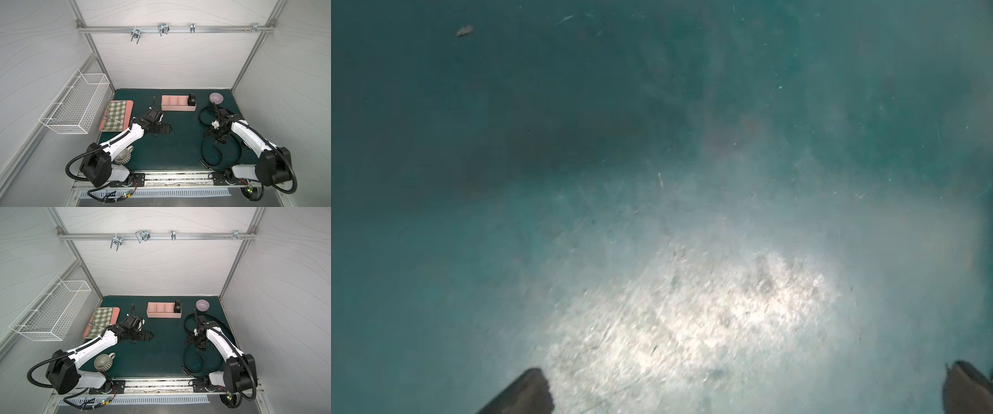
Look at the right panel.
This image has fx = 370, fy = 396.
How far is the surface at x=886, y=31 from me, looking through this camera? 20.8 centimetres.
Determine whether the surface at x=353, y=363 is located at a distance greater than 26 centimetres from the camera. Return a boolean. False
What's the camera's distance to the surface at x=488, y=166? 18.7 centimetres.
Which is nearer in depth, the surface at x=773, y=394 or the surface at x=546, y=89? The surface at x=546, y=89.
Give me the range from the camera to the surface at x=813, y=169. 21.1 centimetres.
Camera-to-surface at x=601, y=115 range? 19.1 centimetres.
How much is the distance from the surface at x=546, y=89 to the surface at x=488, y=166? 4.1 centimetres.
I'd like to know the distance between the surface at x=773, y=394 and the surface at x=813, y=169. 13.0 centimetres.
